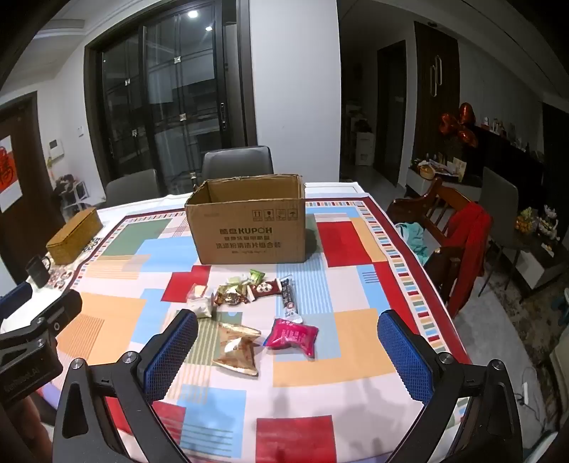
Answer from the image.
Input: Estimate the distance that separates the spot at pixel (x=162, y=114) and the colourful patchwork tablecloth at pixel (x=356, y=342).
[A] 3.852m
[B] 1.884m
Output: [B] 1.884m
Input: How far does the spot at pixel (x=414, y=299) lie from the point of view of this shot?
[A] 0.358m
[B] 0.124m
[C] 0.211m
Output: [A] 0.358m
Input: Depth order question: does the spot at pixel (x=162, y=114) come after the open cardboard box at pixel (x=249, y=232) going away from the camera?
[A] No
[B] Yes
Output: [B] Yes
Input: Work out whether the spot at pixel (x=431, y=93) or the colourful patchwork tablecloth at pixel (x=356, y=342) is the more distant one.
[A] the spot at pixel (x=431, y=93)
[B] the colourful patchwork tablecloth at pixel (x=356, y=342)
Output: [A] the spot at pixel (x=431, y=93)
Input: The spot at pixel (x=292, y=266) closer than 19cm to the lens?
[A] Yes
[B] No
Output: [B] No
